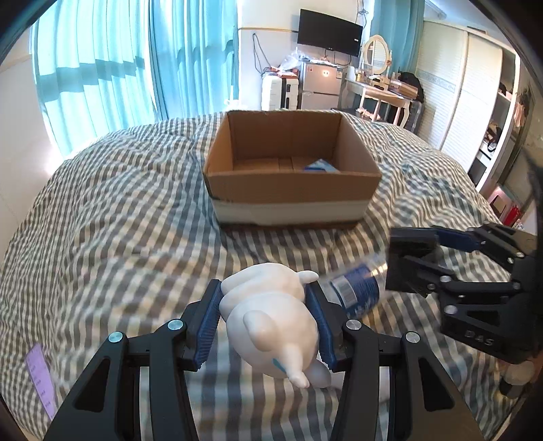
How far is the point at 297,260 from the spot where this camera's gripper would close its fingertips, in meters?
0.14

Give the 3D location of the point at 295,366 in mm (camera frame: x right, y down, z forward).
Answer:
(11, 47, 62)

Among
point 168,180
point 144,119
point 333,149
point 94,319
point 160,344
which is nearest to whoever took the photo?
point 160,344

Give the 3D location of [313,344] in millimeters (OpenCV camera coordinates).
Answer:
(20, 45, 73)

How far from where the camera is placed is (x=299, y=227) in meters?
0.30

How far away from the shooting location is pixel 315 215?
0.28 m

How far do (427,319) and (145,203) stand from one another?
39.1 cm

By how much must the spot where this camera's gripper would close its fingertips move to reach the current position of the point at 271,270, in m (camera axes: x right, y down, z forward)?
(0.004, -0.015, -0.024)

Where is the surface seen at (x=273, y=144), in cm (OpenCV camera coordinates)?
(1.9, -17.2, 37.9)

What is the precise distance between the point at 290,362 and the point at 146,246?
0.21 metres

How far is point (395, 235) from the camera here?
0.14m

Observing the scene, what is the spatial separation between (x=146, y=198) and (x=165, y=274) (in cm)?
14.3

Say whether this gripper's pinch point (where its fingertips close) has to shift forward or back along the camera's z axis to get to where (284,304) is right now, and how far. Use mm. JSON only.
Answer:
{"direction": "back", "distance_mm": 49}

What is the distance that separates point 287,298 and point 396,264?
119 mm

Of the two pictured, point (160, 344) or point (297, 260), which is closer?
point (160, 344)

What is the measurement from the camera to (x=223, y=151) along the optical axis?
0.30 metres

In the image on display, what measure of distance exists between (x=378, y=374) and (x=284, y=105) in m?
1.99

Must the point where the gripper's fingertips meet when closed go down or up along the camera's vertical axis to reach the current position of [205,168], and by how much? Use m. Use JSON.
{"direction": "up", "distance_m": 0.110}

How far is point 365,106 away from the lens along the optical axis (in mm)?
1650

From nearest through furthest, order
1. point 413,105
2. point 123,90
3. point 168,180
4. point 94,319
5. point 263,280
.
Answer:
point 263,280 < point 94,319 < point 168,180 < point 123,90 < point 413,105

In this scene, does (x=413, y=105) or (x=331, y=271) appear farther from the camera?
(x=413, y=105)

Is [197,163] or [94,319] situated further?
[197,163]

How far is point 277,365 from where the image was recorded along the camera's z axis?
0.07 metres

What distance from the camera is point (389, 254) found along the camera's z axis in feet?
0.49

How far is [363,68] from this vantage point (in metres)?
1.55

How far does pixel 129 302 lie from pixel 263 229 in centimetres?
20.0

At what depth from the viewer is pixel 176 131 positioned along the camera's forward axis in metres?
0.50
